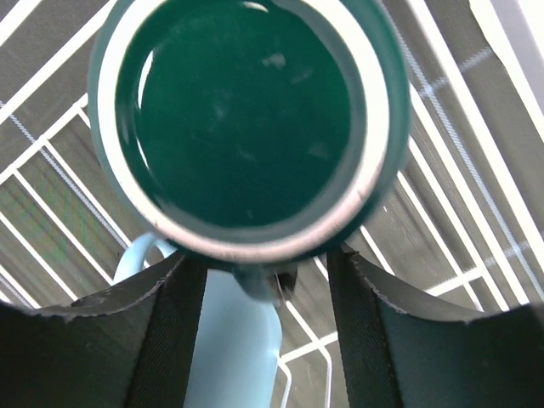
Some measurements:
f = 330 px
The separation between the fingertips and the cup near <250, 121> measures 7 centimeters.
